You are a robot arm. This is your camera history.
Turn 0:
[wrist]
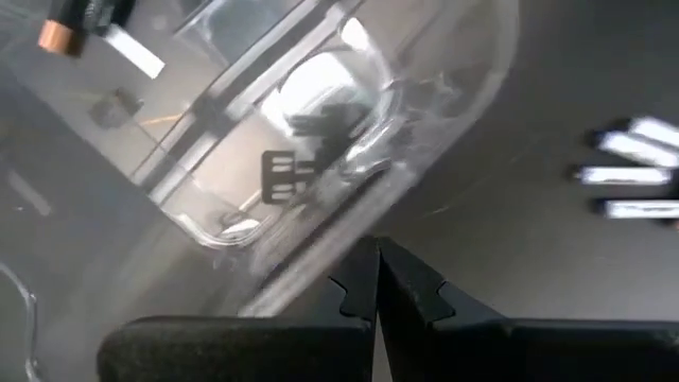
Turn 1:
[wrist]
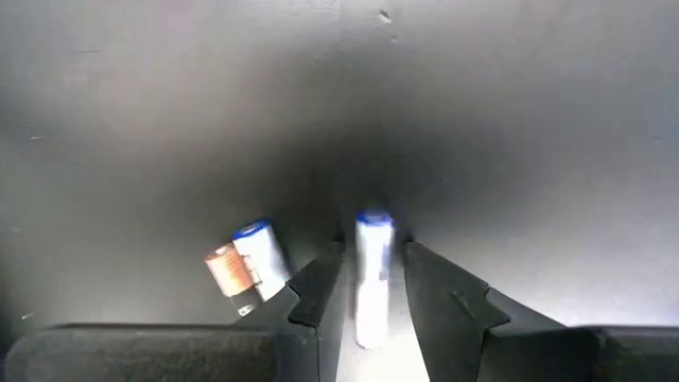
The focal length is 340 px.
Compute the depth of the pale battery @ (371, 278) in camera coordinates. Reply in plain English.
I'd say 4.2 in.
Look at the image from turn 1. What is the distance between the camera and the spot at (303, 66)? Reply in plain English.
The spot at (303, 66) sits about 3.7 in away.
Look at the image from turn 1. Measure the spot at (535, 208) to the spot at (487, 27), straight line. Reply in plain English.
Roughly 2.1 in in a straight line.
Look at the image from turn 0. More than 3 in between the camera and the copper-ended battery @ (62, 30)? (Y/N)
Y
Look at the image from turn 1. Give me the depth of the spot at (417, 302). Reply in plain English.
Close to 3.5 in.
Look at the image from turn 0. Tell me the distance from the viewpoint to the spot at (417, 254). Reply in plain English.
Approximately 8.2 in.
